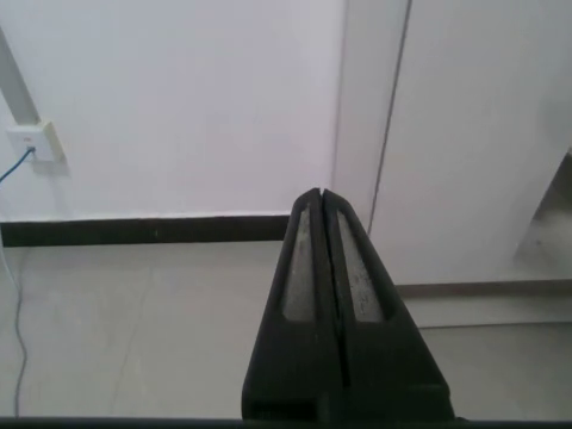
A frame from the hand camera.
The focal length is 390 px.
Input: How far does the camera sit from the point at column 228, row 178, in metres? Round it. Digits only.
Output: 0.74
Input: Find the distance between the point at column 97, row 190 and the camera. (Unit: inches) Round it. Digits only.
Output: 29
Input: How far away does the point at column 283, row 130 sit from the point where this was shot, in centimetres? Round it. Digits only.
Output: 69
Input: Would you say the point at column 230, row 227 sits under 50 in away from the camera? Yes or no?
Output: Yes.
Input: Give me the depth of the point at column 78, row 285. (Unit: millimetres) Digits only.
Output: 741
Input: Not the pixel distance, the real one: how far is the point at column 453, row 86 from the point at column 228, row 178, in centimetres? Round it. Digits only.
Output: 45
